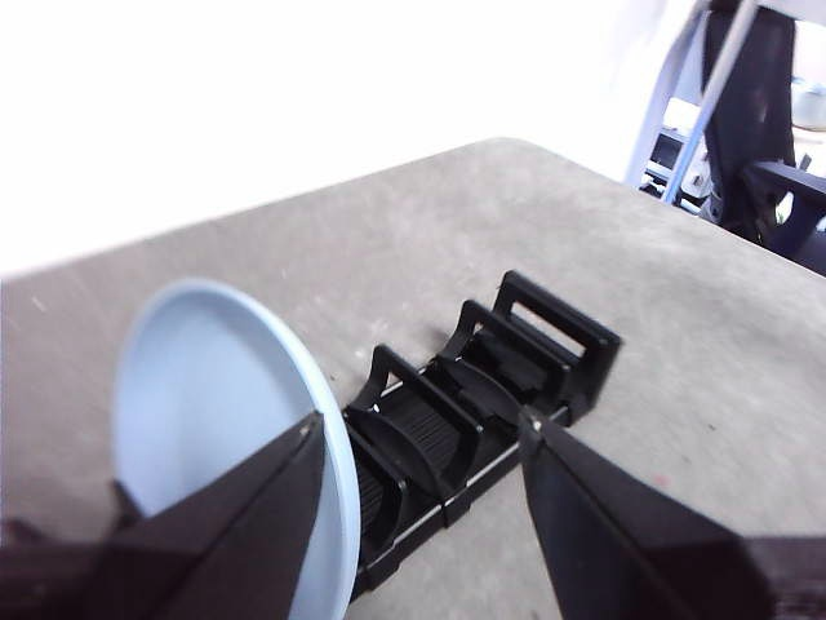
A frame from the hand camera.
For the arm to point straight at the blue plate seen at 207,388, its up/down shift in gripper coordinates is 79 mm down.
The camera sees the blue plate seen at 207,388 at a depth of 319 mm.
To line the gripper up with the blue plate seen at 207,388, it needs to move 117 mm left.
